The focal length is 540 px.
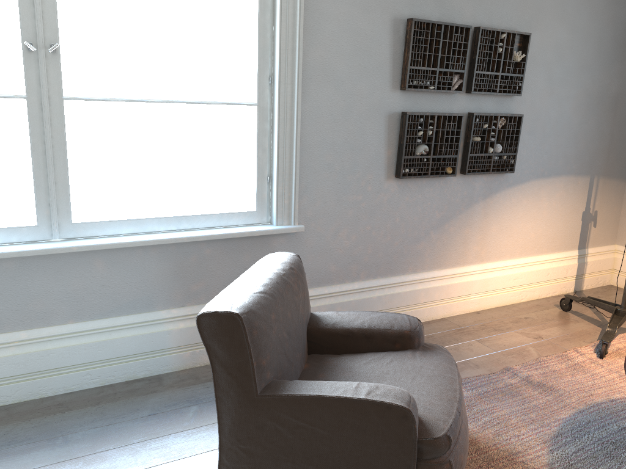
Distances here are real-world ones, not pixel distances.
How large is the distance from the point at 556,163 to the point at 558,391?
1.98 m

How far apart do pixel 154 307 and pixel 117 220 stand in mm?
512

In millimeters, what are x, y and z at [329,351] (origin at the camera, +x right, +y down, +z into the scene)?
(73, 542, 2437)

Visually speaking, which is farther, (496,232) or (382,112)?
(496,232)

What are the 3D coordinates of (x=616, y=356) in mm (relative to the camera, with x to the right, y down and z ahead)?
(1862, 770, 3326)

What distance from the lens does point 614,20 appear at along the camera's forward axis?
4122 mm

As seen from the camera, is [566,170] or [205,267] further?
[566,170]

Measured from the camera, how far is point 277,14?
289 centimetres

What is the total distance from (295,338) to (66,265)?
1250 mm

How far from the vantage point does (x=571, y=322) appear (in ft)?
12.8

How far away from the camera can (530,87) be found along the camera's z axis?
3.87m

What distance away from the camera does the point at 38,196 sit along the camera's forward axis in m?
2.57

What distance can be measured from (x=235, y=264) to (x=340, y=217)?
724 millimetres

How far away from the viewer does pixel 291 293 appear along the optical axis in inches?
88.4

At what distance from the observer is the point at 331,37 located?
120 inches

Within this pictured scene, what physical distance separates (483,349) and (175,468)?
2.04m

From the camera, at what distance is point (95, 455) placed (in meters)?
2.28

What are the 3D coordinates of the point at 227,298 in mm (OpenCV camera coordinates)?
(-301, 240, 1916)

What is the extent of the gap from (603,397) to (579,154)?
84.9 inches

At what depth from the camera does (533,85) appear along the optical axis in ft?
12.7

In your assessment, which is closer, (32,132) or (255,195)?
(32,132)

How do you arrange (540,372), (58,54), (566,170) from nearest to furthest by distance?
(58,54) < (540,372) < (566,170)

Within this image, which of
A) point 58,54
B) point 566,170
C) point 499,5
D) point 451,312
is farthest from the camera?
point 566,170
